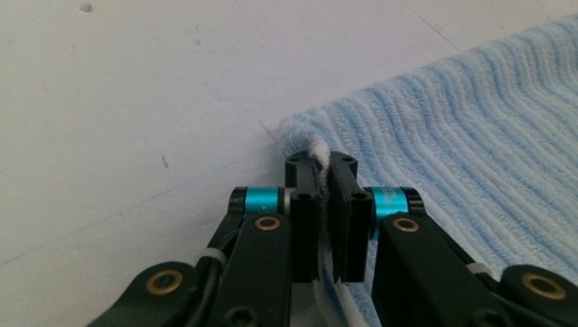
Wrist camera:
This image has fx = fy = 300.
Prompt: Is the point at x=351, y=278 set back farther from the camera than the point at x=490, y=229?
Response: No.

Prompt: How far is the point at x=209, y=279 located from the point at x=490, y=229 in m? Roughly is fine.
Response: 0.12 m.

Prompt: Could you work out the distance between the point at x=533, y=127 and the point at x=351, y=278 in m? Roughly is fine.
Response: 0.15 m.

